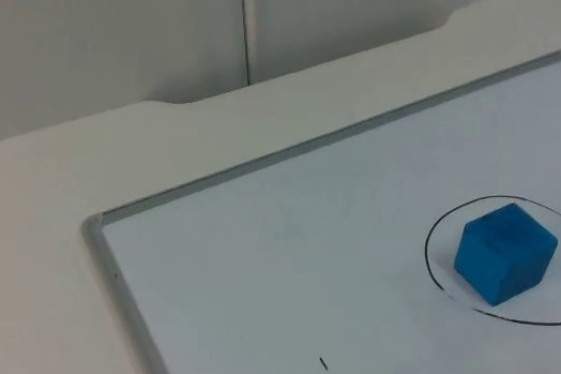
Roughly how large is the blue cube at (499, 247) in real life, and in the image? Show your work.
Actual size ≈ 7.5 cm
Edges: (472, 220), (536, 284)
Apparent size = sqrt((536 - 472)^2 + (284 - 220)^2) = 91 px
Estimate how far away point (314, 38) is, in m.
0.797
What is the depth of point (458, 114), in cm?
69.3
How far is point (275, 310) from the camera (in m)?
0.526
